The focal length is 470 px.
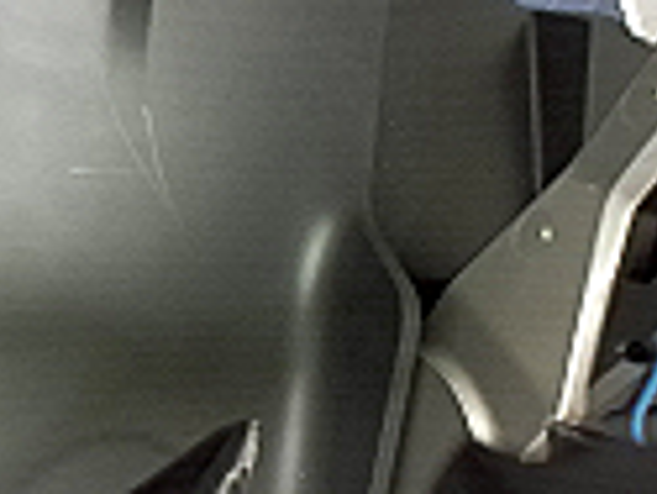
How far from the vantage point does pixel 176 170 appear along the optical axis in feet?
0.685

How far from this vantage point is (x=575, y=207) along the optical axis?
0.626 ft

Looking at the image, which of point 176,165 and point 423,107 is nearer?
point 176,165

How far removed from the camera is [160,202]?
20.4cm

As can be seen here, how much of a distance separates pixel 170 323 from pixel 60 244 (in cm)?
5.4

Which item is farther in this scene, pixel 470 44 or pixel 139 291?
pixel 470 44

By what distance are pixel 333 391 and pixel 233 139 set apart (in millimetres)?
131

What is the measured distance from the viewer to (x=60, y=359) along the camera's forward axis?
180 mm

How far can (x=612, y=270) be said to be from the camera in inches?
7.14

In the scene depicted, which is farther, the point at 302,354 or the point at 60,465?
the point at 302,354

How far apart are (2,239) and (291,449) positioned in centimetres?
15.6

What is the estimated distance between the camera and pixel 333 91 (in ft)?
0.832

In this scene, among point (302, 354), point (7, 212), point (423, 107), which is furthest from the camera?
point (423, 107)

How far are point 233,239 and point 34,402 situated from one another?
103 millimetres

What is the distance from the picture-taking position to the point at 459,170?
352 millimetres

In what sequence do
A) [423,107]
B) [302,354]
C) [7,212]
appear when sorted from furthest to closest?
1. [423,107]
2. [302,354]
3. [7,212]

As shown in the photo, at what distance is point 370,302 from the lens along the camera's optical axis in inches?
9.02

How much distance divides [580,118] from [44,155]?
373 millimetres

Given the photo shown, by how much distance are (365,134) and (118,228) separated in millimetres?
139

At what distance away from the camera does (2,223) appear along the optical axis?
173 millimetres

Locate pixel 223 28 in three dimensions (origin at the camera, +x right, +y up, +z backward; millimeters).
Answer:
(-49, 102, -222)

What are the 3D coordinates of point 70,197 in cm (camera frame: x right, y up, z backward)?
(-10.3, 2.0, -18.6)

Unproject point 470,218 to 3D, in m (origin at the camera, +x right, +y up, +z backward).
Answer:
(0.105, 0.021, -0.354)
